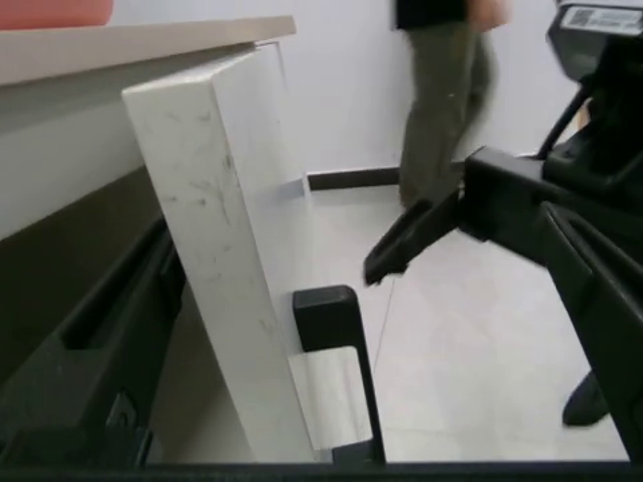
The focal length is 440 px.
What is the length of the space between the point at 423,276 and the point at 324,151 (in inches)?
29.97

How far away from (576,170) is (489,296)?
982mm

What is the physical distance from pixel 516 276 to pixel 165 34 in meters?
1.14

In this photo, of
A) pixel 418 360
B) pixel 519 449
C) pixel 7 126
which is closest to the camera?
pixel 7 126

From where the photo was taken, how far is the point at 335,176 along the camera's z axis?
1786mm

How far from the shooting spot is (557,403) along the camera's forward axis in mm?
811

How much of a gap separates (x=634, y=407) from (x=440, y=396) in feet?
2.74

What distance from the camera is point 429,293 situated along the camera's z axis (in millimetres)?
1140

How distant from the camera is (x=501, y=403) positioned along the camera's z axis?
828 millimetres

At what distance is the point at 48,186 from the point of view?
0.23m

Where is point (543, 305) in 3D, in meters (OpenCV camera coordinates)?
(0.563, 0.165, 1.073)

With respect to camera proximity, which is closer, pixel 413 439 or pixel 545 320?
pixel 413 439

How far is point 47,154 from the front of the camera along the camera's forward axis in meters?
0.23

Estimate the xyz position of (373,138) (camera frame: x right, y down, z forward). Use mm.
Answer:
(205, -398, 1699)

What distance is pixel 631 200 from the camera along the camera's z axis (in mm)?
197

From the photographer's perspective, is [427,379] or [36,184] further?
[427,379]

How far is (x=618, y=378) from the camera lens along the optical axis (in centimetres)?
9.2

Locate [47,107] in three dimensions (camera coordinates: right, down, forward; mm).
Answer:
(-137, -67, 226)

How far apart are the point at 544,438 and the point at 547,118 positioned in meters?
1.26

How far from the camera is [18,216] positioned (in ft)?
0.71

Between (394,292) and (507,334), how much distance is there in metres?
0.30

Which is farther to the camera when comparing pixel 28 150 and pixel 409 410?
pixel 409 410

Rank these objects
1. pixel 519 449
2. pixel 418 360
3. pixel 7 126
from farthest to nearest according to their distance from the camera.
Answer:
1. pixel 418 360
2. pixel 519 449
3. pixel 7 126
